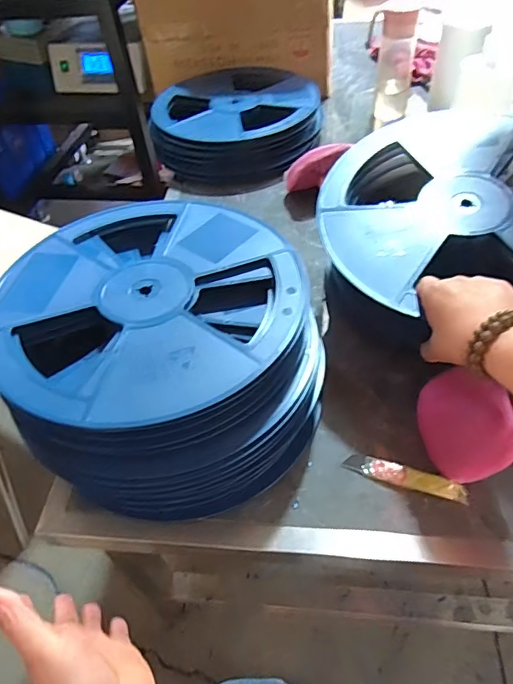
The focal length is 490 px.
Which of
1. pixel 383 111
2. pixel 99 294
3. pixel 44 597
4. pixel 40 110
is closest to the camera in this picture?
pixel 99 294

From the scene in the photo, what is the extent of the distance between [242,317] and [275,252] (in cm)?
7.9

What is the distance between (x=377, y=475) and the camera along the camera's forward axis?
0.507m

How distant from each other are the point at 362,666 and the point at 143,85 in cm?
140.0

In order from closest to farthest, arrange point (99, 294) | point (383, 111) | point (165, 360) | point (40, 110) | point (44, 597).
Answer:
point (165, 360) < point (99, 294) < point (44, 597) < point (383, 111) < point (40, 110)

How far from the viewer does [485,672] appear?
76.6 cm

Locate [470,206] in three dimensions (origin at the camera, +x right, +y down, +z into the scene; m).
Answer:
(0.237, -0.149, 0.543)

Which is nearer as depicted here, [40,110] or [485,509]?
[485,509]

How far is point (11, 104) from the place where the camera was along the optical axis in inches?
61.06

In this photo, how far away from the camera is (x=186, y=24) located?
103.7 centimetres

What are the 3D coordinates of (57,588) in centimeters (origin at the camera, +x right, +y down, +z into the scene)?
(-36.4, 45.0, 89.6)

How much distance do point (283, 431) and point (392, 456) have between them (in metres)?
0.120

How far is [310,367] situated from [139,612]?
1.979 feet

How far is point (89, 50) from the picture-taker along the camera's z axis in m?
1.422

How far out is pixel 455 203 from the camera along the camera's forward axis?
0.550 metres

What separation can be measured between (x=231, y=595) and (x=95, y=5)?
1.230 m

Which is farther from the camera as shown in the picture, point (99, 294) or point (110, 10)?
point (110, 10)

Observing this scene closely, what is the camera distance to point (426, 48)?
1.157 meters

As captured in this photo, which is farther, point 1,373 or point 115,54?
point 115,54

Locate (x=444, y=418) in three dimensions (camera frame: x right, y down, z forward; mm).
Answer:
(189, 77, 494)

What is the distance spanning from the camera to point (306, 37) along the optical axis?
1.027 m

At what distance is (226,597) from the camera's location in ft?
2.725

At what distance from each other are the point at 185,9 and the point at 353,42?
50.8 cm
